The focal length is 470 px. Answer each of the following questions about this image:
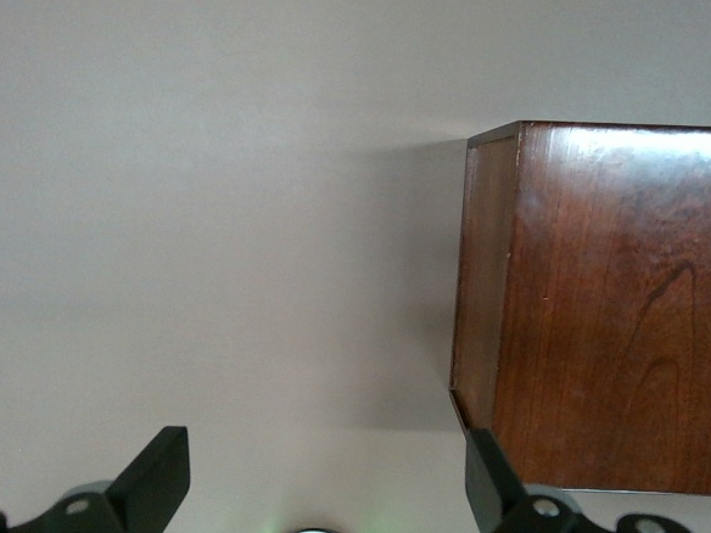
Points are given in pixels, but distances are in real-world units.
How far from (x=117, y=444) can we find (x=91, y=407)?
6.8 centimetres

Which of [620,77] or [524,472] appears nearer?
[524,472]

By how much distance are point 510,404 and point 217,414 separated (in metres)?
0.43

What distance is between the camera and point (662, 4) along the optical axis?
0.56m

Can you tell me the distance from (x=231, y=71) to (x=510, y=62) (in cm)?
34.5

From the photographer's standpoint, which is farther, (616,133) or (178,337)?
(178,337)

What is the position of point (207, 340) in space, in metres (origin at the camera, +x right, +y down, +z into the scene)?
(-0.206, 0.103, 0.656)

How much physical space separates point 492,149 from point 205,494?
0.63 m

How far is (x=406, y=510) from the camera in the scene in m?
0.70

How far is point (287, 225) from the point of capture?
62.4 cm

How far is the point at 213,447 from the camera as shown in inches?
27.02

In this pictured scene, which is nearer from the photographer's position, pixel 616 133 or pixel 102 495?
pixel 102 495

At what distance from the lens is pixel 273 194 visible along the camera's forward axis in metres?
0.62

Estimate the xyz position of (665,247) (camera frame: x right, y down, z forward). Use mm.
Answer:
(269, -16, 406)

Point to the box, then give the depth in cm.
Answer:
[610,307], 41.6 cm

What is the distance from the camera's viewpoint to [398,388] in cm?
66.1

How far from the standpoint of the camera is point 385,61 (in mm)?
584

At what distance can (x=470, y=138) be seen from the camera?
57.9 centimetres
